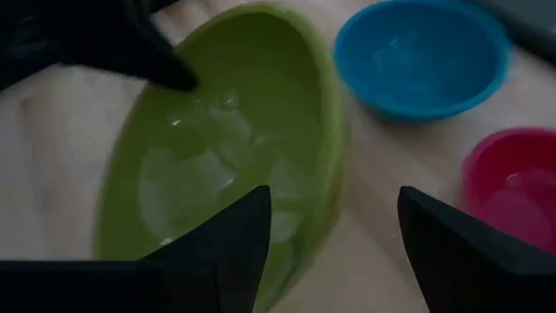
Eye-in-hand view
If the end effector wanted to touch the blue bowl seen at (421,45), how should it shift along each of its own axes?
right by 0.119 meters, then up by 0.040 meters, then forward by 0.254 meters

How far forward until the jaws are level with the lime green bowl seen at (231,137)?
roughly 0.105 meters

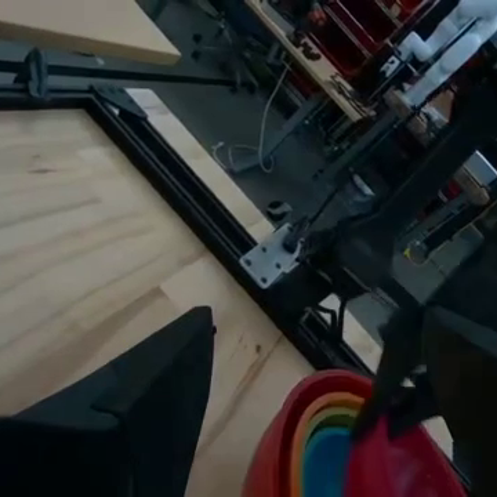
How far forward until the jaws are level with the blue bowl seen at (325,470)?
roughly 0.190 meters

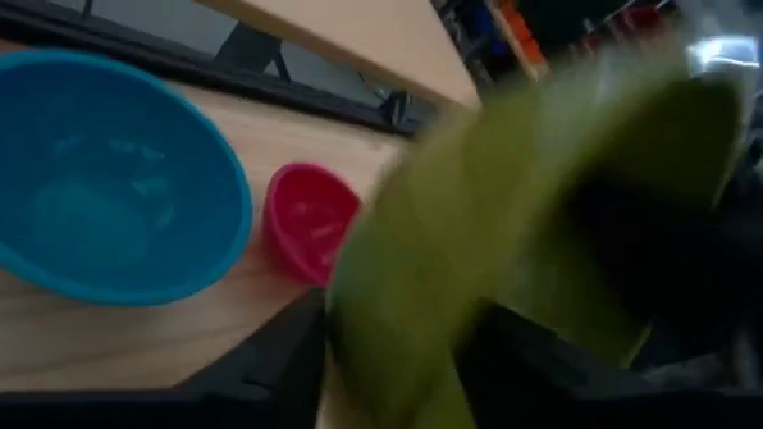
How far forward until the jaws are level with the blue bowl seen at (99,197)?
roughly 0.156 meters

